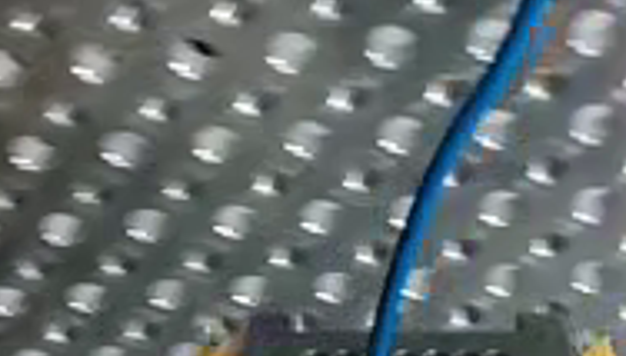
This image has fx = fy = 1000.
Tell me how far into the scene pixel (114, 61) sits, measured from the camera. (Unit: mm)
I'd say 209mm.

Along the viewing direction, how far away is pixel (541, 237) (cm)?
Somewhere near 22.1cm.

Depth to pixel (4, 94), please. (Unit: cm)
Somewhere near 21.6cm.

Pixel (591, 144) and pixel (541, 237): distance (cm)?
Best guess: 2.6cm.

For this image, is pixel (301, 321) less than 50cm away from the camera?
Yes

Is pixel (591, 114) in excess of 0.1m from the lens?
Yes

